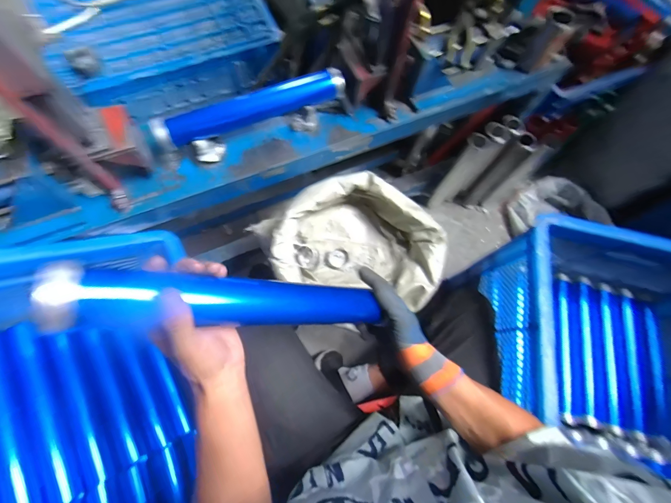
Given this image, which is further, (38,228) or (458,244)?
(458,244)

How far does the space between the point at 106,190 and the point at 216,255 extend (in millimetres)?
325

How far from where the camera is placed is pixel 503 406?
398 mm

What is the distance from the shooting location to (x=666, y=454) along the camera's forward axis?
0.643 metres

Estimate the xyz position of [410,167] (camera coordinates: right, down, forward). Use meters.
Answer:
(0.282, -0.314, 1.102)

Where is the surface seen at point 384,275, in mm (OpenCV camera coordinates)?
(124, 61, 749)

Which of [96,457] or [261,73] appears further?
[261,73]

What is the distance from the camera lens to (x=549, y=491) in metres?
0.280

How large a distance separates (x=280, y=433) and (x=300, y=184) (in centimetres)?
71.5

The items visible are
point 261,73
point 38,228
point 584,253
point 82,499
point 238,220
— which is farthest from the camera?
point 238,220

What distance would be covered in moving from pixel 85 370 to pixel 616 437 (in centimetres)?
116.8

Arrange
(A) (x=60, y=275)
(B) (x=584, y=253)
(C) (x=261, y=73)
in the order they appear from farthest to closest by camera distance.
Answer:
(C) (x=261, y=73) → (B) (x=584, y=253) → (A) (x=60, y=275)

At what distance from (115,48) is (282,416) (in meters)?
1.013

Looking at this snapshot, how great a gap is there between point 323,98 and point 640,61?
87.9 centimetres

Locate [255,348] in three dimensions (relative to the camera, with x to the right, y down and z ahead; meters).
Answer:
(-0.130, 0.158, 0.479)

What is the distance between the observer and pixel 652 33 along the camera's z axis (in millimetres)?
764

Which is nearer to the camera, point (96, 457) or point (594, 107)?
point (96, 457)

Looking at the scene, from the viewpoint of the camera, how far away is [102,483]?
0.573 metres

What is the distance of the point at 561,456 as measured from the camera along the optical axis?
0.316 meters

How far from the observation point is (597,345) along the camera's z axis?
0.739m

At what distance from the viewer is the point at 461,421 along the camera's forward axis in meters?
0.405

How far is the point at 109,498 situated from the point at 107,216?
1.775 feet

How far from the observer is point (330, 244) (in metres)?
0.772
